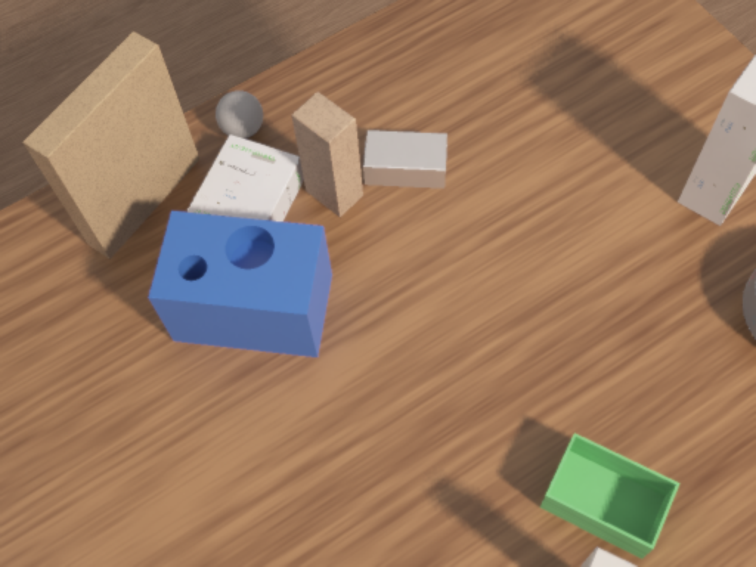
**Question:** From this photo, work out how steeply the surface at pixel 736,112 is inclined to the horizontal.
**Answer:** 90 degrees

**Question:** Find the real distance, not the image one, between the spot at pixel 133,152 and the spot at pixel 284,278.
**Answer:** 0.14 m

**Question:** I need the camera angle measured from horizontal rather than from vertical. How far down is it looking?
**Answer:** 64 degrees

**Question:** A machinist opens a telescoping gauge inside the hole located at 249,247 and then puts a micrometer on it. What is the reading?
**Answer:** 0.03 m

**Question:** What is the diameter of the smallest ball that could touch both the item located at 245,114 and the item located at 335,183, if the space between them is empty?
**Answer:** 0.06 m

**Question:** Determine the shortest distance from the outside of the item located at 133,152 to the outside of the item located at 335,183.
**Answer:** 0.08 m

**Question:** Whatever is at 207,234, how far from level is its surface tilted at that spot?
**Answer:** 0 degrees

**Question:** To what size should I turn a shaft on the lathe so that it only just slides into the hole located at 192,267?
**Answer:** 0.02 m

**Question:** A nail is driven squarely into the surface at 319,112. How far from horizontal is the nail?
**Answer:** 90 degrees

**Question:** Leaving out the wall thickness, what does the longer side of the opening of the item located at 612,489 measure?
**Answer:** 0.06 m

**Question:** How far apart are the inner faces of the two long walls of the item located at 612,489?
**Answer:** 0.04 m

